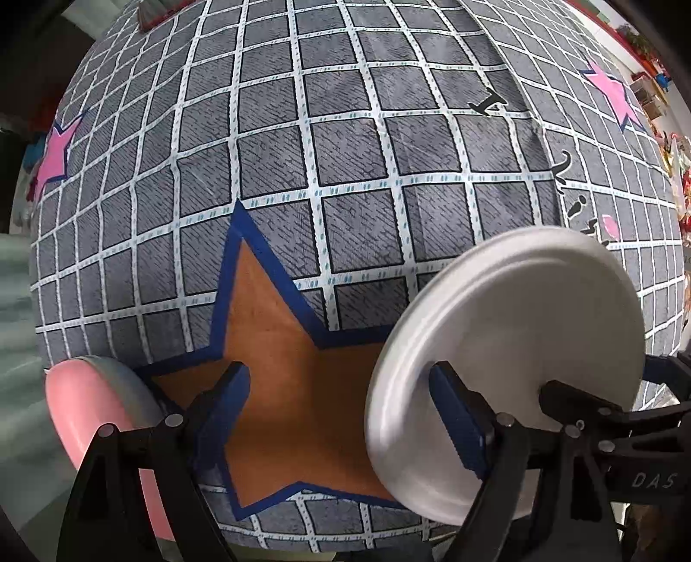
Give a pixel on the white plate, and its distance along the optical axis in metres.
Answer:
(518, 346), 0.124 metres

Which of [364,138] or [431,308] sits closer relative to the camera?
[431,308]

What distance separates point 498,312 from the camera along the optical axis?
11.7 centimetres

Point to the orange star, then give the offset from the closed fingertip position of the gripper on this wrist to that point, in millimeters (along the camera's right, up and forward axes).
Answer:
(280, 358), offset (-33, -4, 8)

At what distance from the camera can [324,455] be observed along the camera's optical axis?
0.453 feet

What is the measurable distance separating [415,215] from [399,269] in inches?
1.20

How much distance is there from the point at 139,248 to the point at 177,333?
0.212 feet

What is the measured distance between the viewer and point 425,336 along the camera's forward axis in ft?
0.305

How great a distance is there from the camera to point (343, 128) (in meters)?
0.132

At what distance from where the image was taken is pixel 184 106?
133mm

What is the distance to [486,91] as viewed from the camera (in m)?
0.128

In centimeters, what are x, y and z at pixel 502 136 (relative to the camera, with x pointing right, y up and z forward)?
(10.6, 10.0, 13.0)

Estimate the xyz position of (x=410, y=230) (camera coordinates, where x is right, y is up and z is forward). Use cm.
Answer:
(3.6, 3.0, 13.5)

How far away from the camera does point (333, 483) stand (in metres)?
0.138

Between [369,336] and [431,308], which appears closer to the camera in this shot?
[431,308]

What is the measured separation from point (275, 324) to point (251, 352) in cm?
2.2

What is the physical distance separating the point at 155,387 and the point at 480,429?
19.3 centimetres

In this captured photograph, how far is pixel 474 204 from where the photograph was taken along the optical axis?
5.24 inches
